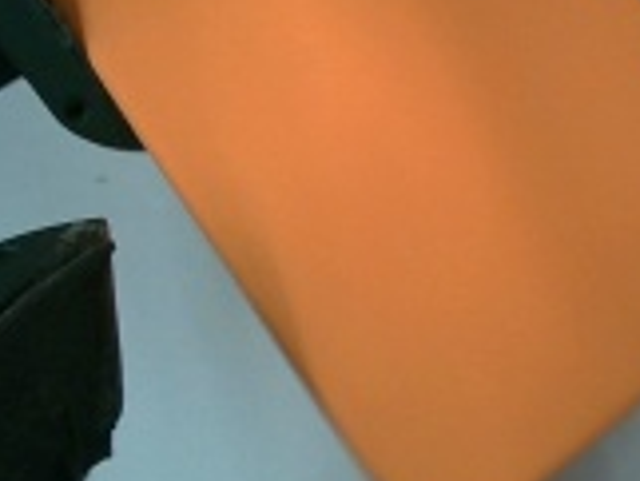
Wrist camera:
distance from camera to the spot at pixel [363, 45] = 12.4 cm
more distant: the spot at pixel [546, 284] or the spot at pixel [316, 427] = the spot at pixel [316, 427]
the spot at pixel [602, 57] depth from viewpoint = 12.0 cm
